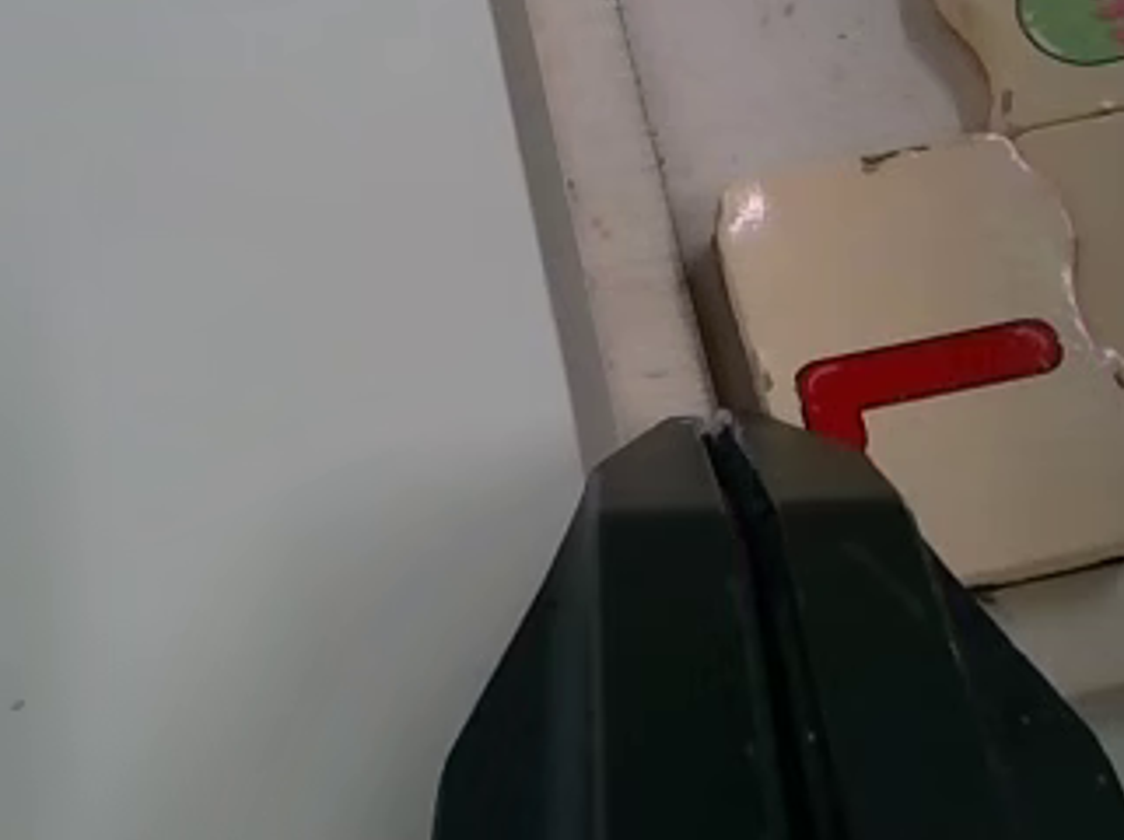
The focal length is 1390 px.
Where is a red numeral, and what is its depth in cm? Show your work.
Pixel: (929, 369)
Endpoints: (802, 414), (1062, 356)
Size in pixels = sqrt((1062 - 802)^2 + (414 - 356)^2) = 266 px
Real size: about 2.1 cm
Depth = focal length * real size / size in pixels = 1390 * 2.1 / 266 = 11.0 cm
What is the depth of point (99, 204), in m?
0.125
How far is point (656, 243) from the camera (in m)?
0.117
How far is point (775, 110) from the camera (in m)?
0.120
